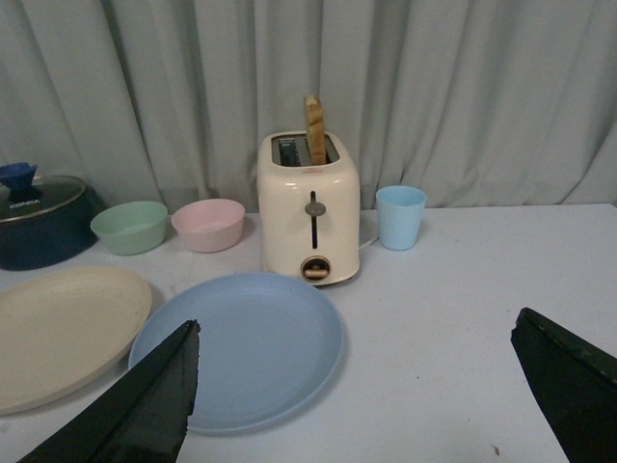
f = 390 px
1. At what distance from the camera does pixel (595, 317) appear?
476 millimetres
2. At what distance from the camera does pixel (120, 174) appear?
661 millimetres
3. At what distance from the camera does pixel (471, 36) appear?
556 millimetres
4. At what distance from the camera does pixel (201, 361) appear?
422 millimetres
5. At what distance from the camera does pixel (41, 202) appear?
578 millimetres
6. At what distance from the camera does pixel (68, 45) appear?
534 millimetres
